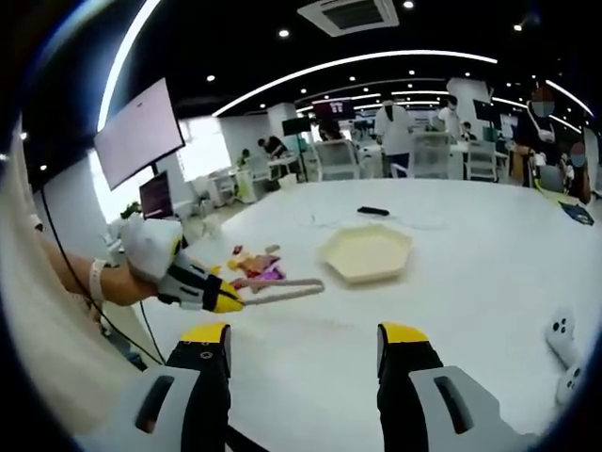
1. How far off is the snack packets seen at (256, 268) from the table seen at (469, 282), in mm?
Approximately 486 millimeters.
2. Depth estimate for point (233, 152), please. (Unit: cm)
Approximately 534.6 centimeters.
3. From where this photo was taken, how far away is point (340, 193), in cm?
Approximately 94.3 centimeters.
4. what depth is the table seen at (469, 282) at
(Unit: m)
Approximately 0.282 meters.
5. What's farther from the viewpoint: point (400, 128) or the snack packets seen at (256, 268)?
Point (400, 128).
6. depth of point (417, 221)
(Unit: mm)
Approximately 541 millimeters.
